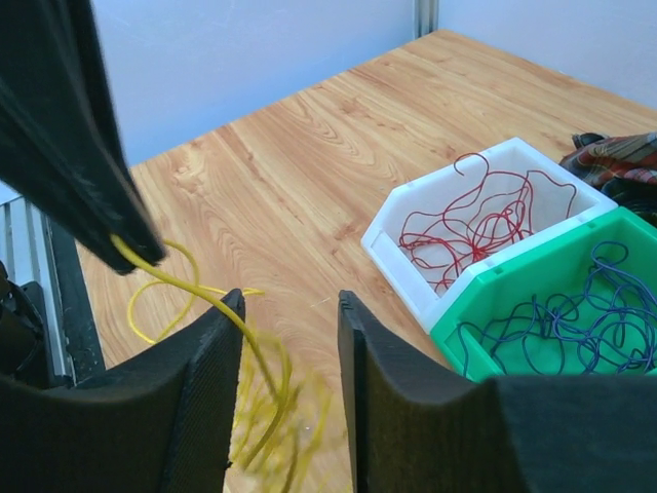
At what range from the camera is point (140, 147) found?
67.3cm

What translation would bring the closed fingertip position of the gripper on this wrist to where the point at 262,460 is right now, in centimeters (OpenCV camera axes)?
(-4.0, 15.0, 19.5)

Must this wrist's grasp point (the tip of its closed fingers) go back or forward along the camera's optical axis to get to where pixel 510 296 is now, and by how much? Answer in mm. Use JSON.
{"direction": "forward", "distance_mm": 213}

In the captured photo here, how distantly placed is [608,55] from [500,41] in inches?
7.13

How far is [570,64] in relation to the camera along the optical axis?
0.63 meters

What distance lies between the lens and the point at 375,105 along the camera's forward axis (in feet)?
2.19

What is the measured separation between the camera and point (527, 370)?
360mm

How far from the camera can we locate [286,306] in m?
0.44

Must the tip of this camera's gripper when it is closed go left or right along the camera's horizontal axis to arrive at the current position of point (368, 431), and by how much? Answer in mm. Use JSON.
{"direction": "right", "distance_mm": 19}

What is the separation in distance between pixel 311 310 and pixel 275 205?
166 mm

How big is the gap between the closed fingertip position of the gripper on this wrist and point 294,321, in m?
0.28

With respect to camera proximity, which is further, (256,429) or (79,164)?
(256,429)

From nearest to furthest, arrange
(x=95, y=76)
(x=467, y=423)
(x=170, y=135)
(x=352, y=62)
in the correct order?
(x=467, y=423) → (x=95, y=76) → (x=170, y=135) → (x=352, y=62)

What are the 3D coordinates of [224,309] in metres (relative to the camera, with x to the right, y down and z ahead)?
(-0.028, 0.017, 0.119)

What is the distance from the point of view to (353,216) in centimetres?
51.4

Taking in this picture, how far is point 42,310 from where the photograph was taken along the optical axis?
0.48 metres

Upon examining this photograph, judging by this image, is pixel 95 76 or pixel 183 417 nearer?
pixel 183 417

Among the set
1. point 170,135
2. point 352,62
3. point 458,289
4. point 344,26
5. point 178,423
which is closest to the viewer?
point 178,423

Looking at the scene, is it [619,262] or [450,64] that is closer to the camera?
[619,262]

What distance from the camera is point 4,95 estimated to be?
75 millimetres

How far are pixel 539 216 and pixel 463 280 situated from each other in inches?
5.59

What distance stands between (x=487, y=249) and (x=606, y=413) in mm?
427

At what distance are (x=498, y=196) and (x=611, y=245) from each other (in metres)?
0.11

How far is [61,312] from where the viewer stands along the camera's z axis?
48.4cm

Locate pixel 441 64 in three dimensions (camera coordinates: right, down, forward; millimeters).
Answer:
(184, -297, 723)

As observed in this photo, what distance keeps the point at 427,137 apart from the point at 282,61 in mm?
290

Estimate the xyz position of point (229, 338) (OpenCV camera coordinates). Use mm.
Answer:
(-26, 24, 117)
